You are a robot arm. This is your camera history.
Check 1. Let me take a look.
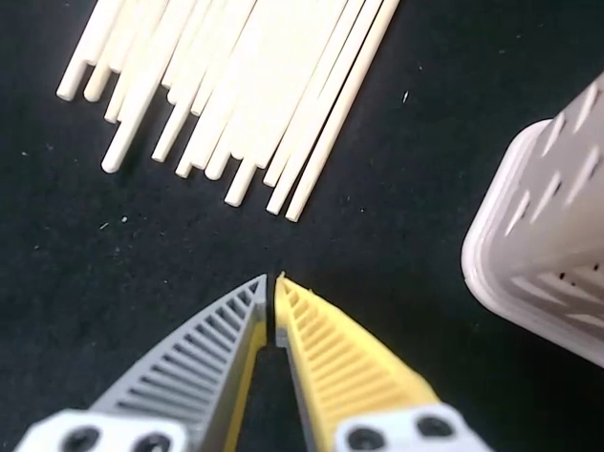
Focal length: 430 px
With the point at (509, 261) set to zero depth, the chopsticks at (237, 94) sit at four centimetres.
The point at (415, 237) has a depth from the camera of fifteen centimetres.
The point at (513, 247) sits twelve centimetres from the camera.
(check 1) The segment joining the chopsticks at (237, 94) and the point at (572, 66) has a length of thirteen centimetres.
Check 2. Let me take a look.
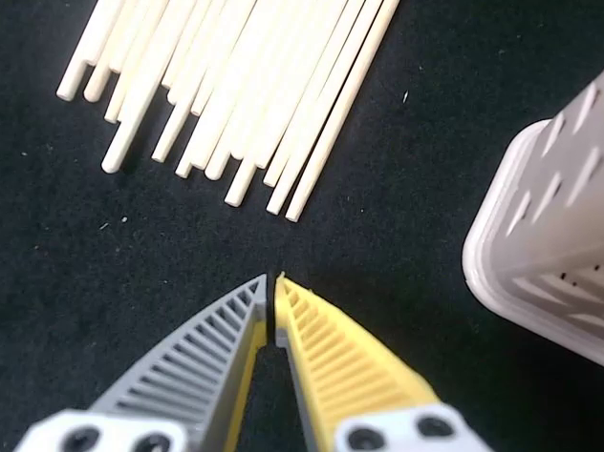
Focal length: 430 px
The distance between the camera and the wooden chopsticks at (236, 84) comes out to sixteen centimetres.
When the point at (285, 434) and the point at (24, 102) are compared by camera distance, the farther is the point at (24, 102).
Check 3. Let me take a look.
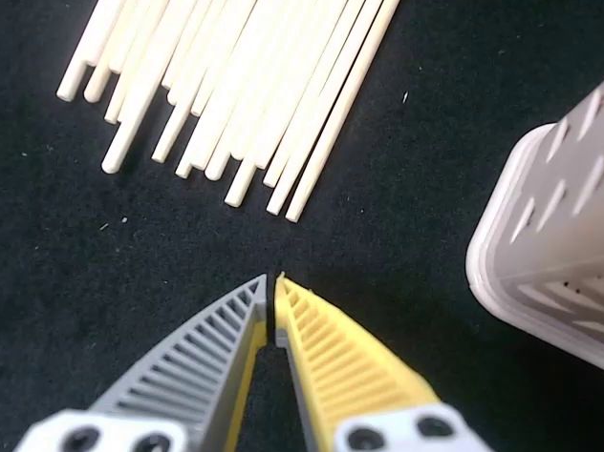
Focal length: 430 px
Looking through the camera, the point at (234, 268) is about fifteen centimetres away.
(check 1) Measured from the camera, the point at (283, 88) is sixteen centimetres away.
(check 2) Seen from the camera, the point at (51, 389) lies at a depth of fifteen centimetres.
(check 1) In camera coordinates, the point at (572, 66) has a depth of sixteen centimetres.
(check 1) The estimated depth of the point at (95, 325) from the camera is fifteen centimetres.
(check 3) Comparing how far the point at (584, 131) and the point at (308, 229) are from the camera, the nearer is the point at (584, 131).
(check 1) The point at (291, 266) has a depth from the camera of fifteen centimetres.
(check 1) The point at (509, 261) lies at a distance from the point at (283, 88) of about ten centimetres.
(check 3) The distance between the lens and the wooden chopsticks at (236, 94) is sixteen centimetres.
